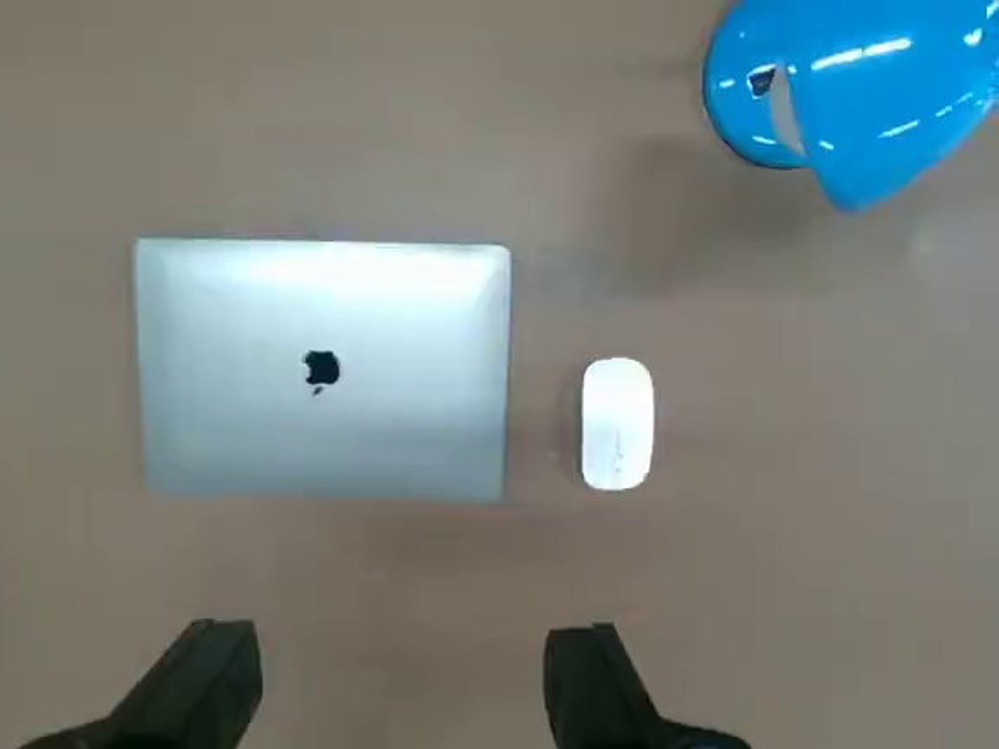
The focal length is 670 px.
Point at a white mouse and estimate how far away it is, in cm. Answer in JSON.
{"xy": [615, 424], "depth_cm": 55.8}
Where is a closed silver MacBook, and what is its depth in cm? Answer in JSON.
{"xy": [324, 369], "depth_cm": 55.8}
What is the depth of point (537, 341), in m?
0.562
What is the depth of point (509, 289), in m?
0.551
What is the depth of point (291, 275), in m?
0.547
